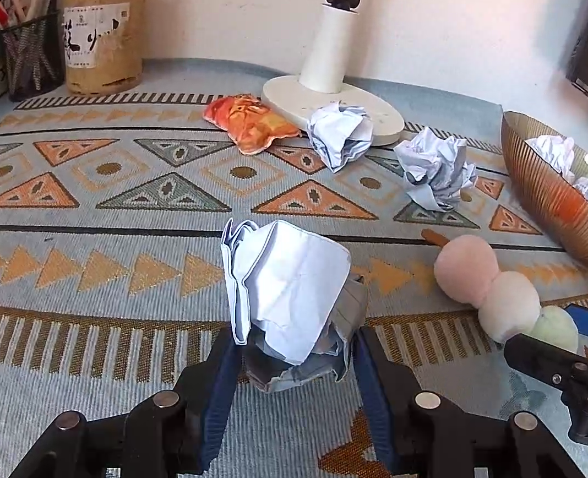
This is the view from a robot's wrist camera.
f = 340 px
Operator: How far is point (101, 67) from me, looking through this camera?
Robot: It's 27.9 centimeters away.
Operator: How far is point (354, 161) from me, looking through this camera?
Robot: It's 28.4 centimeters away.
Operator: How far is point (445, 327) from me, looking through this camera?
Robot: It's 17.2 centimeters away.
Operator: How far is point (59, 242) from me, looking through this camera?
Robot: It's 16.0 centimeters away.
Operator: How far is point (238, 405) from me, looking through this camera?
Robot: It's 12.3 centimeters away.
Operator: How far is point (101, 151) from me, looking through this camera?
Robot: It's 22.9 centimeters away.
